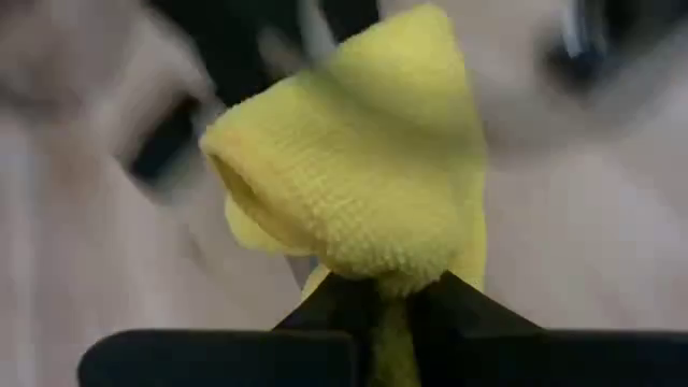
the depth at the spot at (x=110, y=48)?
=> Depth: 12.6 inches.
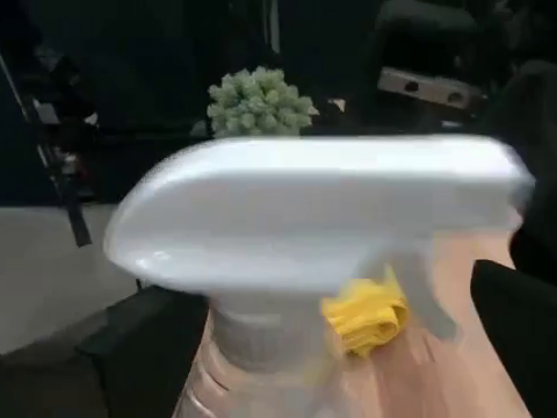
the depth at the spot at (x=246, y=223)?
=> Depth: 3.3 inches.
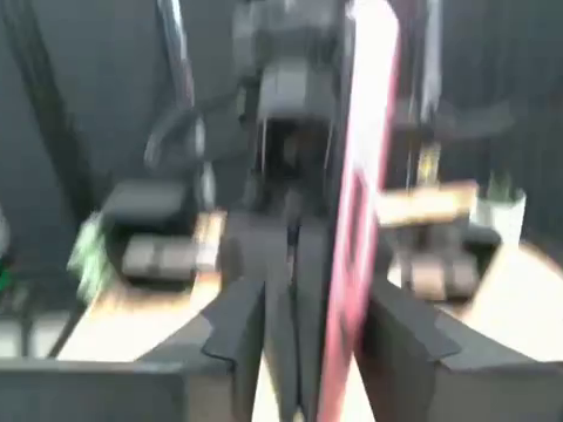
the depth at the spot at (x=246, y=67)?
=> Depth: 8.5 inches.
